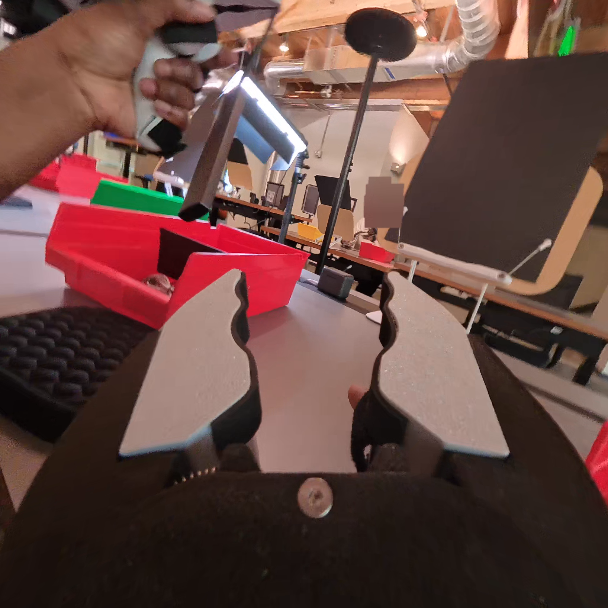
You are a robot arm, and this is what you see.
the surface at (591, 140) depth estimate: 47.5 cm
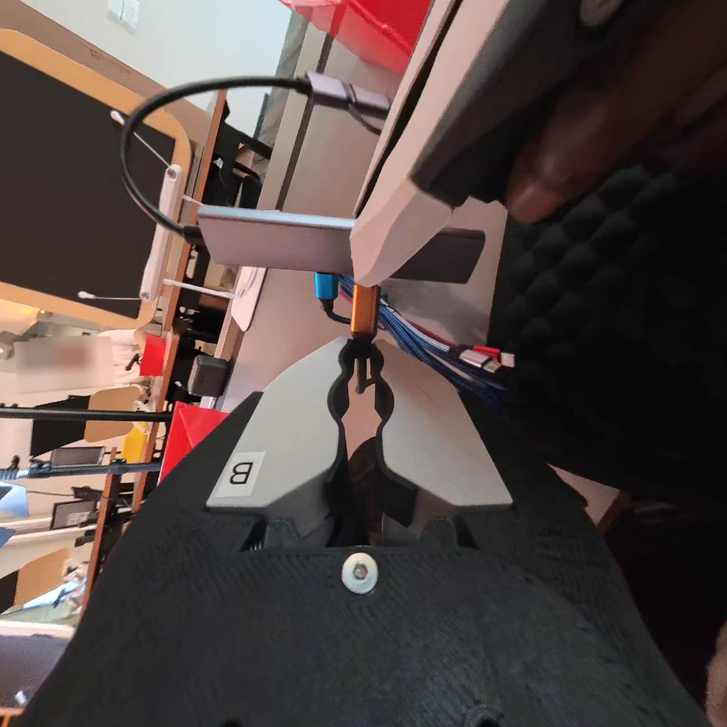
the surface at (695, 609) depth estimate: 10.6 cm
